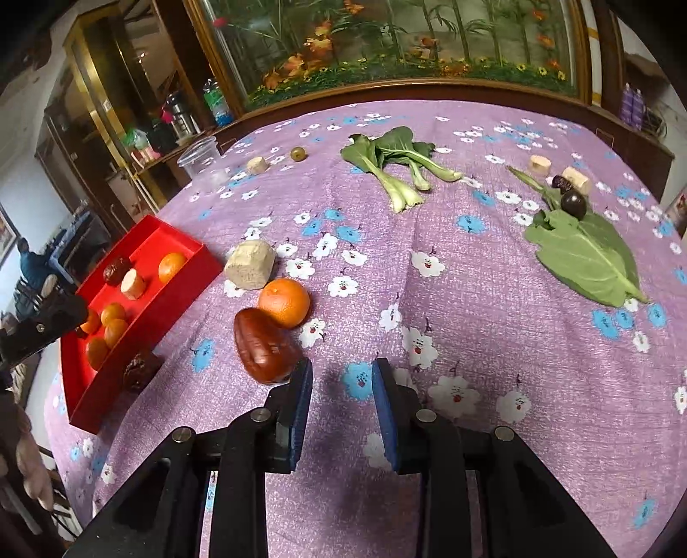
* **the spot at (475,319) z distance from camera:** 5.7 in
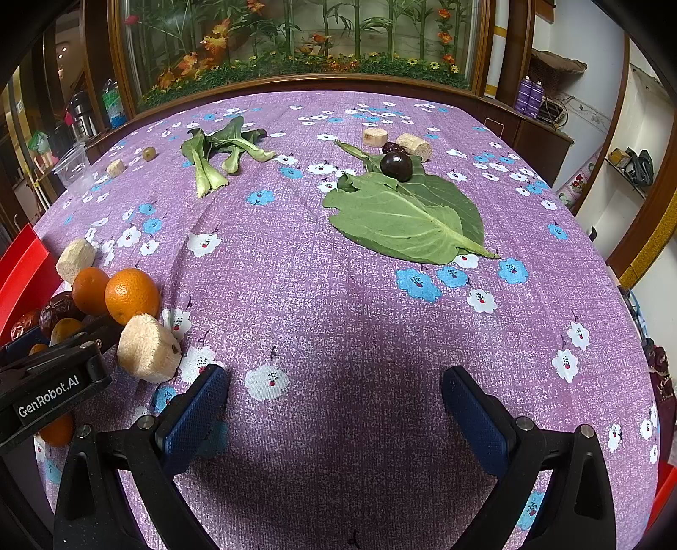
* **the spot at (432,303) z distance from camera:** 5.4 in
